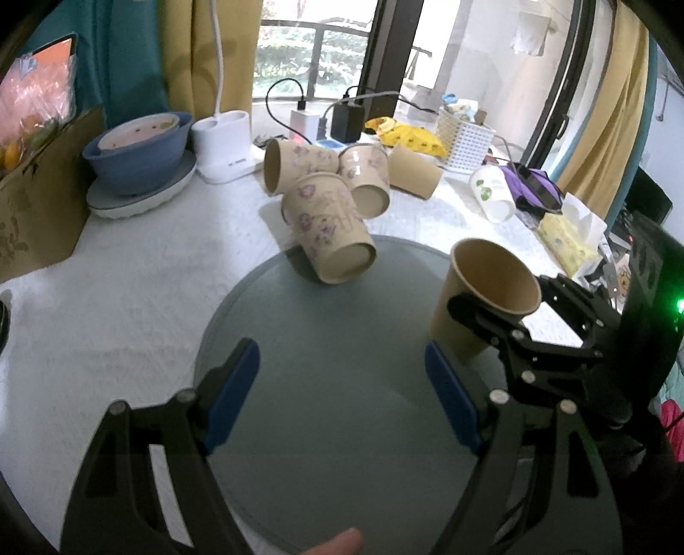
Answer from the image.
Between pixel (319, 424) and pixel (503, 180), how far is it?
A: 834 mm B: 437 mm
B
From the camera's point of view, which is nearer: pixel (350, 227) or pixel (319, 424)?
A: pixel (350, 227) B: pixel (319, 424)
B
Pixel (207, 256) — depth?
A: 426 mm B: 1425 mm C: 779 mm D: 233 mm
D
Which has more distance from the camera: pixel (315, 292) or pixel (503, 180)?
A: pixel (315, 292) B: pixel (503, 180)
B
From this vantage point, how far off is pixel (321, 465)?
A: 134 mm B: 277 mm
A
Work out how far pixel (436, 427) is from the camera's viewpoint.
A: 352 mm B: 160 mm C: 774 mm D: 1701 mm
B
